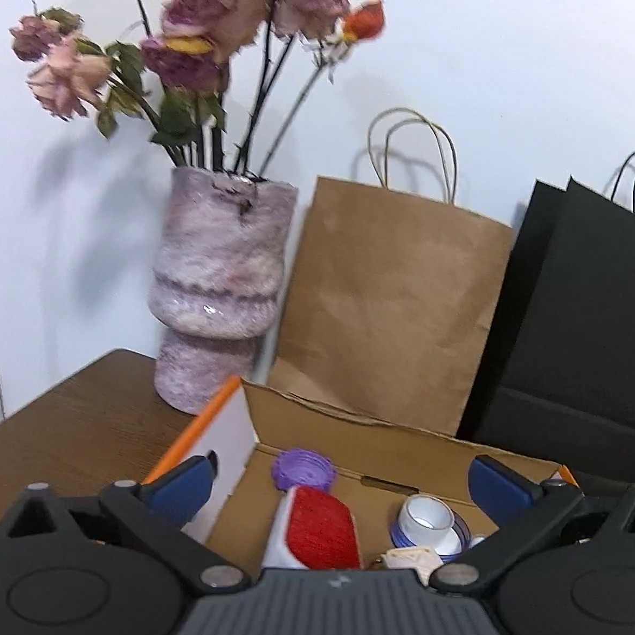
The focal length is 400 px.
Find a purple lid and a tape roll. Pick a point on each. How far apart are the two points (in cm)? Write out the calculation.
Purple lid: pixel (304, 468), depth ≈ 33.0 cm
Tape roll: pixel (429, 520), depth ≈ 30.0 cm
Gap across the image ≈ 10.9 cm
Depth gap = 33.0 - 30.0 = 3.0 cm
Total distance = √(gap across the image² + depth gap²) = √(10.9² + 3.0²) = 11.3 cm
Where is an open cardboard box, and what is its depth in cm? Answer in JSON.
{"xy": [397, 436], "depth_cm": 35.2}
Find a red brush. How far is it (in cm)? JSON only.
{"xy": [323, 525], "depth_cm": 23.1}
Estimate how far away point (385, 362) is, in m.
0.385
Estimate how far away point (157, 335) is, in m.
0.490
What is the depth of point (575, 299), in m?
0.310
